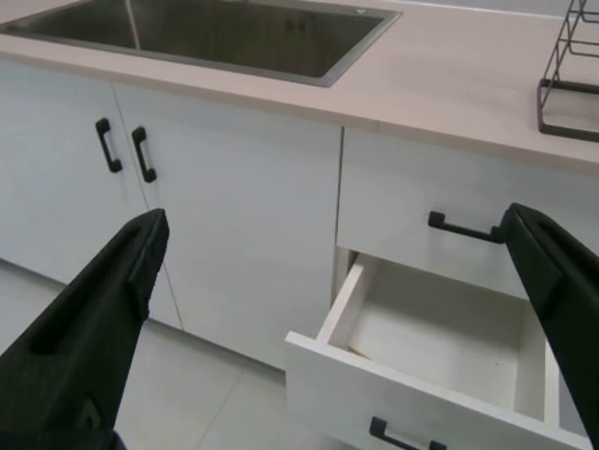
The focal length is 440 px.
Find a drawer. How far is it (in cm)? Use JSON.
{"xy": [426, 368], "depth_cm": 74.2}
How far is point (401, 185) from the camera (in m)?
0.589
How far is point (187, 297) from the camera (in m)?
0.966
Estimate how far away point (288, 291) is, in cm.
82.0
